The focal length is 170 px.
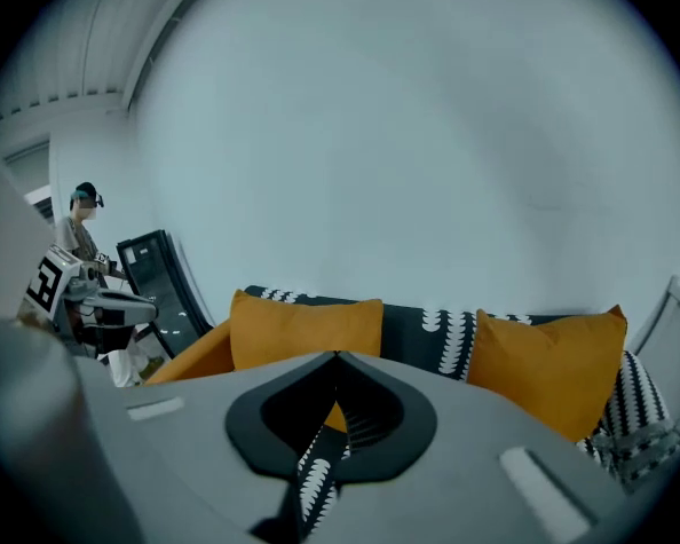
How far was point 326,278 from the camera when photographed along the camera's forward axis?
0.57 m

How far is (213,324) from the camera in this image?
1287mm

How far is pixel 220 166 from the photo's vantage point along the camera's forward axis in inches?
22.37

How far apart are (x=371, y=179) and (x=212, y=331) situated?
2.790ft

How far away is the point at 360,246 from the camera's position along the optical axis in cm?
47.9

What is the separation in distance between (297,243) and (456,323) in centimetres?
52.7

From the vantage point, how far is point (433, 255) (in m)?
0.41

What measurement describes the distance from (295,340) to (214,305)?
3.453 ft

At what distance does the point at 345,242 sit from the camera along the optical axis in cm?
49.0

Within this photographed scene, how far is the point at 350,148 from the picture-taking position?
0.38m

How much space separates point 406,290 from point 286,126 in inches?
23.31

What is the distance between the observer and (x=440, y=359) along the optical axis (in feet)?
1.29

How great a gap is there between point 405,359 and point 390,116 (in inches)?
24.30

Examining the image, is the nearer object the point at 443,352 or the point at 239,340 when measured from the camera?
the point at 443,352

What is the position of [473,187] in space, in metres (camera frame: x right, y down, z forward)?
(0.294, -0.189, 0.304)

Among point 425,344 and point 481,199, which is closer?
point 481,199

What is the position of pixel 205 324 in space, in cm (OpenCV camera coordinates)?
(-128.0, 49.7, 137.0)

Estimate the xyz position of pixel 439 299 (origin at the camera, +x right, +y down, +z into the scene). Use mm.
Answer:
(276, 76, 440)

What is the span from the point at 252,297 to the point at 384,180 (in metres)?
0.54

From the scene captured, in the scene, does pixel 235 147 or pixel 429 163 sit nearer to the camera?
pixel 429 163

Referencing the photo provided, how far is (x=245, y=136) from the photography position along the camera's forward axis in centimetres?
47.1

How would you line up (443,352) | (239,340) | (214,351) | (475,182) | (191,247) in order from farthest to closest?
(191,247)
(214,351)
(239,340)
(443,352)
(475,182)

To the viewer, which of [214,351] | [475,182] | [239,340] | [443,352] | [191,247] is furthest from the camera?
[191,247]
